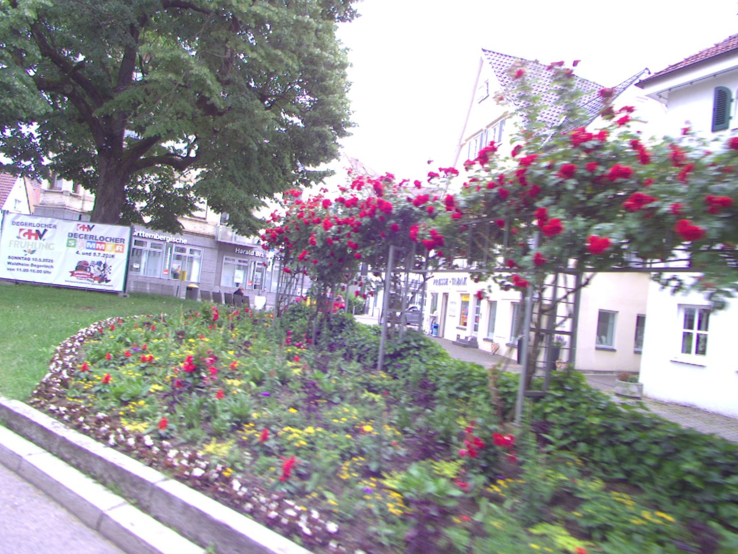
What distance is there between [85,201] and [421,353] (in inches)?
1025

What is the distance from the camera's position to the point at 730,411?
9.95 m

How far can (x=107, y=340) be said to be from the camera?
6.12 meters

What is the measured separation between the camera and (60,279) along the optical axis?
1247 centimetres

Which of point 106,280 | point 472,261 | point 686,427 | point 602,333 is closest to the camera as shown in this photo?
point 472,261

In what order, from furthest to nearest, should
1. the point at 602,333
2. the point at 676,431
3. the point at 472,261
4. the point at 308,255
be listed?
the point at 602,333, the point at 676,431, the point at 308,255, the point at 472,261

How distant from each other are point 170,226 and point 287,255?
9.93 m

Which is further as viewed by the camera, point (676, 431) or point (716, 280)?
point (676, 431)

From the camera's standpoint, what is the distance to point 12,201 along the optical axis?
1638 inches

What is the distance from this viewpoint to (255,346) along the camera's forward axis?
21.6 feet

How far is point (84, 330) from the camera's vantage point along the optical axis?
689 cm

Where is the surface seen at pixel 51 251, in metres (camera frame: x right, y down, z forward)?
(-8.74, -0.67, 12.48)

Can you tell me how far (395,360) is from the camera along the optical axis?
18.9ft

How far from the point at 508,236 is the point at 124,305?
979 cm

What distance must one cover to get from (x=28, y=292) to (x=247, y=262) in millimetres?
20668

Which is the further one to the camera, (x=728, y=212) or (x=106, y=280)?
(x=106, y=280)

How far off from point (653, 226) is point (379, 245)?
4273 mm

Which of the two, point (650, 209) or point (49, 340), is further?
point (49, 340)

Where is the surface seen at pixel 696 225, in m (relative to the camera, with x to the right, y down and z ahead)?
(1.74, -0.26, 2.43)

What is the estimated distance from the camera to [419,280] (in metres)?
6.07

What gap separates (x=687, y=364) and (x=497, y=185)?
963cm

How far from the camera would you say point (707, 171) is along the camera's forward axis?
7.91 ft

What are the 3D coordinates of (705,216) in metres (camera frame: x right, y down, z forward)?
(1.77, -0.30, 2.41)
